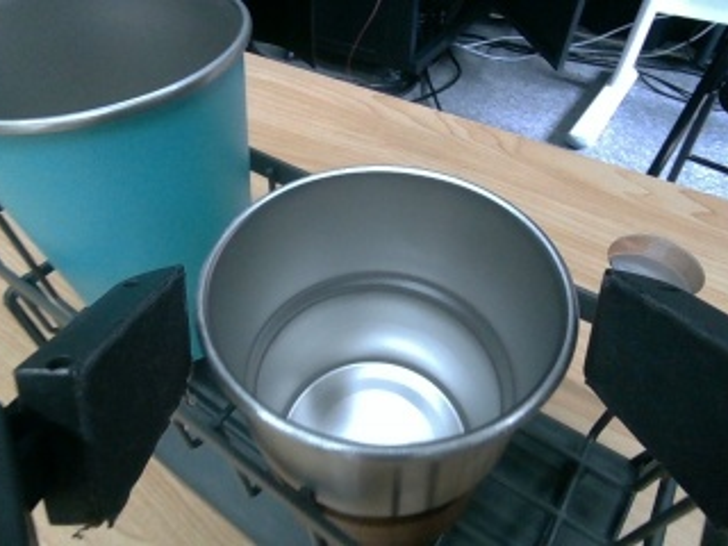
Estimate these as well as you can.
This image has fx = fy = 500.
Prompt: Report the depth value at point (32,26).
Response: 5.6 in

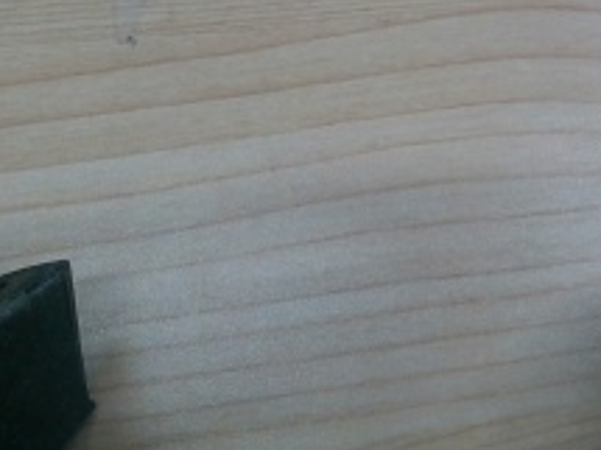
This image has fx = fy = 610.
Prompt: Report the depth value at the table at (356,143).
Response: 4.8 in

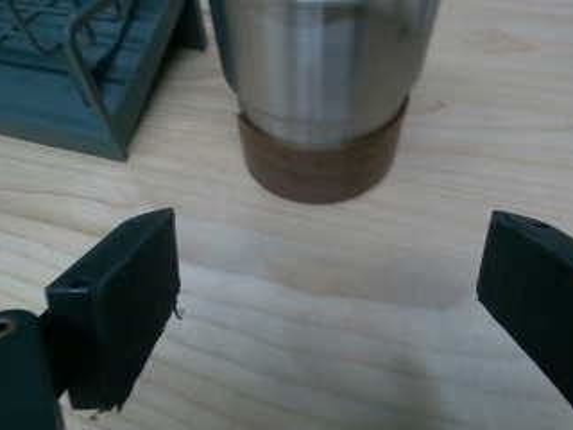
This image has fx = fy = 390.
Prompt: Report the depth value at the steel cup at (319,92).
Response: 4.5 in

